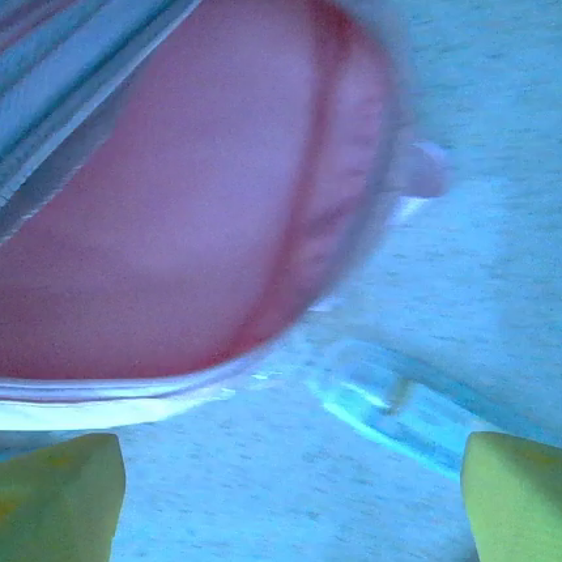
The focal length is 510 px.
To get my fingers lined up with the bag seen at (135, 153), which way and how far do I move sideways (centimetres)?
8.2 left
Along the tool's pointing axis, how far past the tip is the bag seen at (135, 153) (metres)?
0.202
